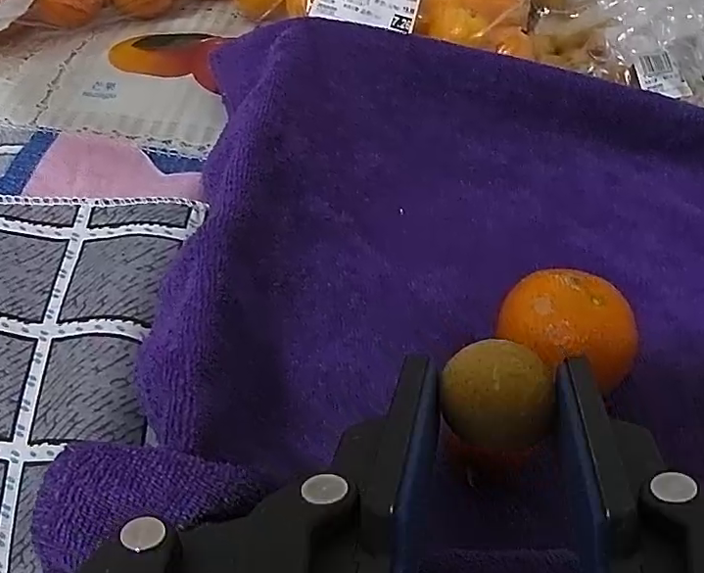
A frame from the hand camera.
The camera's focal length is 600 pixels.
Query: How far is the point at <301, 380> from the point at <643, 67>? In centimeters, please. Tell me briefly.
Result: About 23.1 cm.
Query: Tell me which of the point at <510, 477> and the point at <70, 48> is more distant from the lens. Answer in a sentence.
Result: That's the point at <70, 48>.
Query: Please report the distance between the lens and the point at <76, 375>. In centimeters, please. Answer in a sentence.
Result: It's roughly 15.3 cm from the lens.
